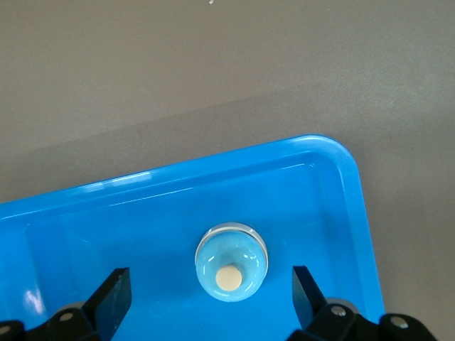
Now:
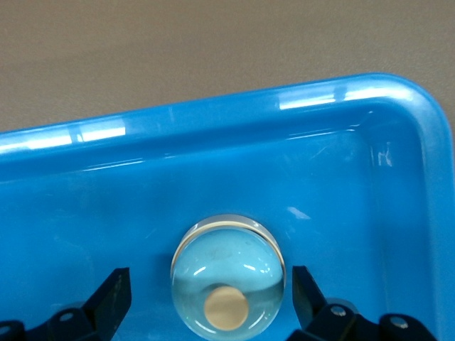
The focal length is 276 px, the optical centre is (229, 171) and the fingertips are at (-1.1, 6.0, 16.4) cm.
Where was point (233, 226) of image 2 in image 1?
[231, 230]
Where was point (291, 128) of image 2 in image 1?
[265, 166]
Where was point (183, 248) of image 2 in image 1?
[201, 245]
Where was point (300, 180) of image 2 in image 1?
[273, 197]
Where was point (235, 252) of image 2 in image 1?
[232, 245]
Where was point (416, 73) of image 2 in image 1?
[344, 124]
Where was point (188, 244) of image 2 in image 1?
[205, 242]
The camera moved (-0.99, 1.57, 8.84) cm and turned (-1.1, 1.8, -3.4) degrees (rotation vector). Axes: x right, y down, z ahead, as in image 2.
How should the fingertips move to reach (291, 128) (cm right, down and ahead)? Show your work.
In image 1: (265, 166)
Lens distortion: small
Corrected for the turn = (265, 166) rotated by (1.1, -1.8, 3.4) degrees = (257, 163)
Shift in y = 163 - 128 = 35 px
Pixels from centre = 163 - 171 = -8 px
Depth = (focal length × move down - pixels from centre × move ahead) / shift = (276 × 1.57 - (-8) × 8.84) / 35 = (433.32 - (-70.72)) / 35 = 504.04 / 35 = 14.4 cm
Right of the camera = (x - centre x) × depth / focal length = (291 - 229) × 14.4 / 276 = 3.2 cm
Down from the camera = (y - centre y) × depth / focal length = (128 - 171) × 14.4 / 276 = -2.2 cm
From the fingertips = (right, down, depth) - fingertips = (3.2, -2.2, 14.4) - (-1.1, 6.0, 16.4) = (4.3, -8.2, -2.0) cm
Between the fingers? no
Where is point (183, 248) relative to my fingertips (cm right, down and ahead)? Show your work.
In image 1: (201, 245)
Lens distortion: small
Corrected for the turn = (201, 245) rotated by (1.1, -1.8, 3.4) degrees = (188, 238)
Shift in y = 238 - 248 = -10 px
Pixels from centre = 238 - 171 = 67 px
Depth = (focal length × move down - pixels from centre × move ahead) / shift = (276 × 1.57 - 67 × 8.84) / (-10) = (433.32 - 592.28) / (-10) = -158.96 / (-10) = 15.9 cm
Right of the camera = (x - centre x) × depth / focal length = (183 - 229) × 15.9 / 276 = -2.6 cm
Down from the camera = (y - centre y) × depth / focal length = (248 - 171) × 15.9 / 276 = 4.4 cm
From the fingertips = (right, down, depth) - fingertips = (-2.6, 4.4, 15.9) - (-1.1, 6.0, 16.4) = (-1.5, -1.6, -0.5) cm
Between the fingers? maybe
